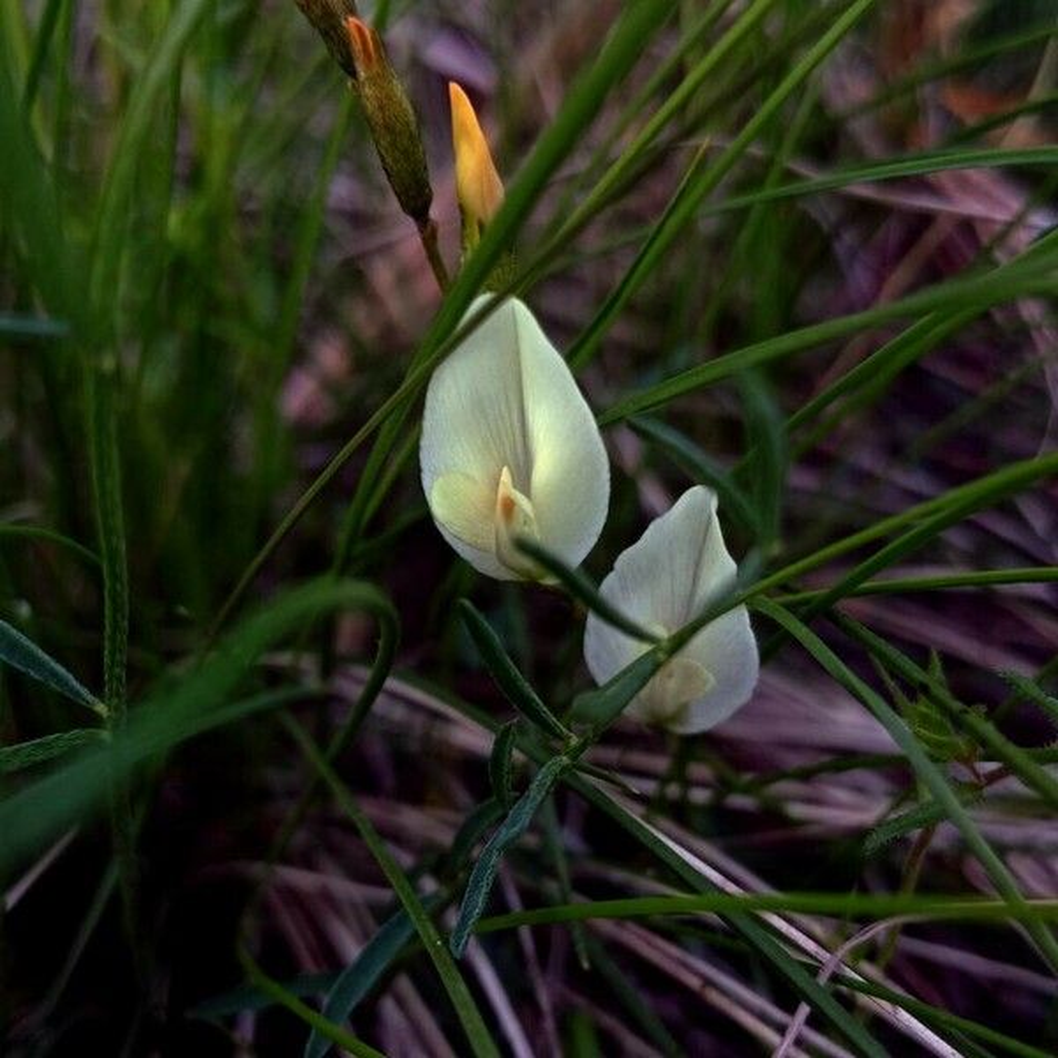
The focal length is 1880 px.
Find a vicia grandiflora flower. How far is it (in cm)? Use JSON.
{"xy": [512, 448], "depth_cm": 16.2}
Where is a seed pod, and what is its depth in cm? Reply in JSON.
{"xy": [390, 122], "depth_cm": 16.0}
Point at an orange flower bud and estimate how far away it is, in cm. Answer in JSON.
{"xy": [473, 168], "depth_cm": 16.6}
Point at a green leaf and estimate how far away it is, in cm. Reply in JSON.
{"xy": [499, 849], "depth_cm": 15.1}
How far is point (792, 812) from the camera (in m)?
0.22
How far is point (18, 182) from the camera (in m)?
0.13
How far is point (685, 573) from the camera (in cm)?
16.5
